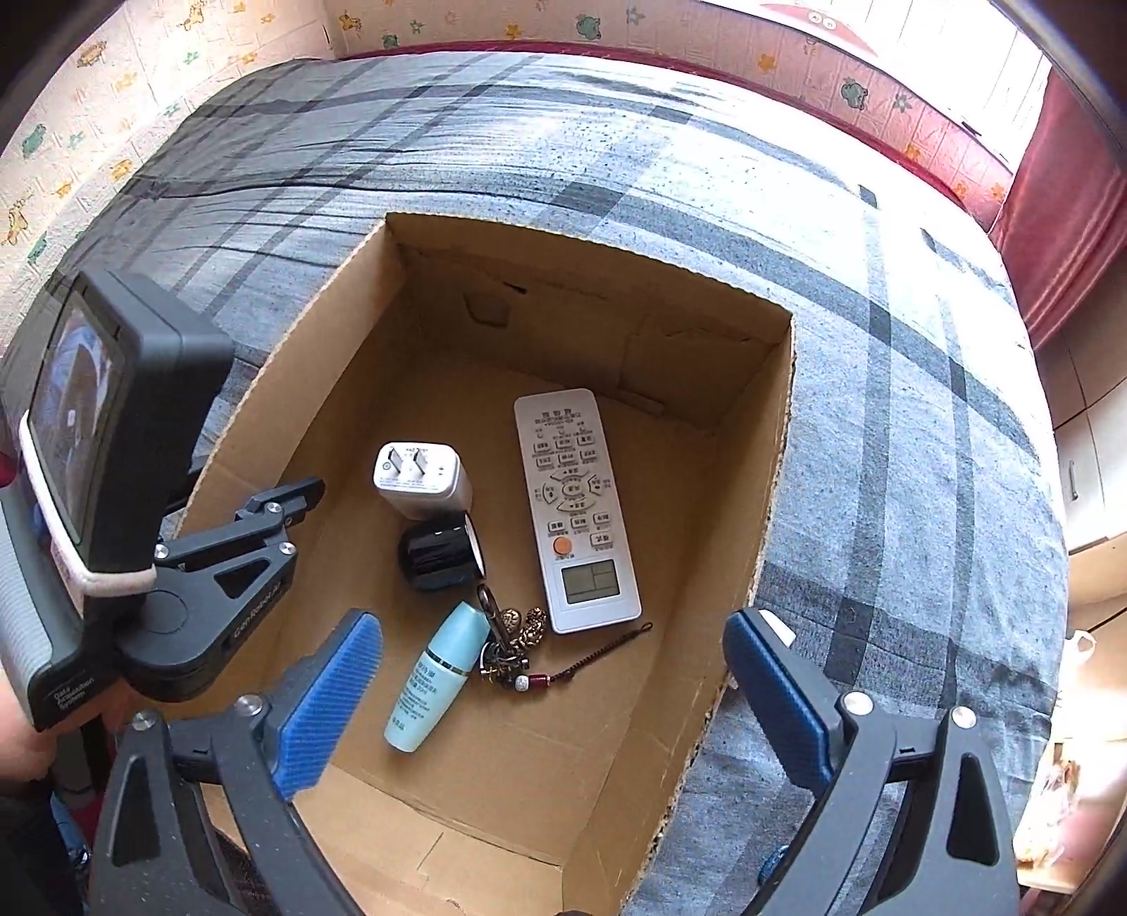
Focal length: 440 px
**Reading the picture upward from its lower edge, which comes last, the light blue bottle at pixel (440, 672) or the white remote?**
the white remote

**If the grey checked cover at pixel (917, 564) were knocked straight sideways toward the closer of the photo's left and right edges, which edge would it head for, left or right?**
right

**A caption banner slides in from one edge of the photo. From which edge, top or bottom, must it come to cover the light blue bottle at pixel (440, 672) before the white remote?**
bottom

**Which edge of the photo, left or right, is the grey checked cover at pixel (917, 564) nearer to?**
right

